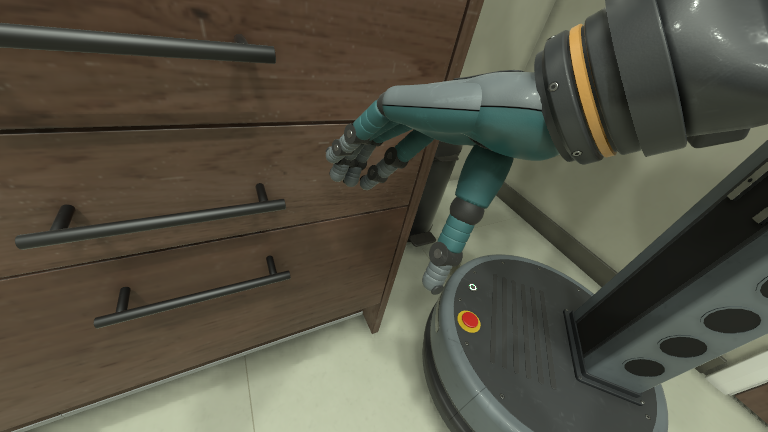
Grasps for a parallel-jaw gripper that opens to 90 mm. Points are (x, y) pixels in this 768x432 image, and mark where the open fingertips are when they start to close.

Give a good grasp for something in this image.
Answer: [[457, 312], [481, 331]]

